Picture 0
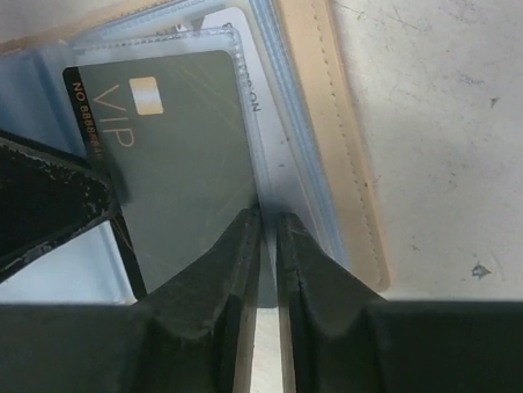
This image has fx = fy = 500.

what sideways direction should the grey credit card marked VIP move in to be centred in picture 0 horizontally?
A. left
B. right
B
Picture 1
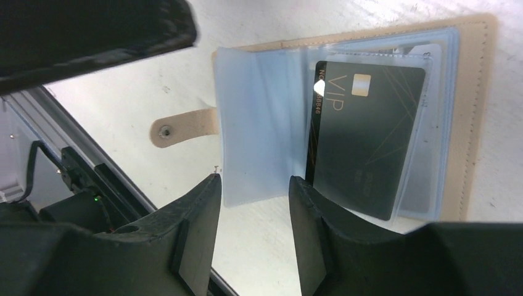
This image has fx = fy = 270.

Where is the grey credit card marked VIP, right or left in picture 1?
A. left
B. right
B
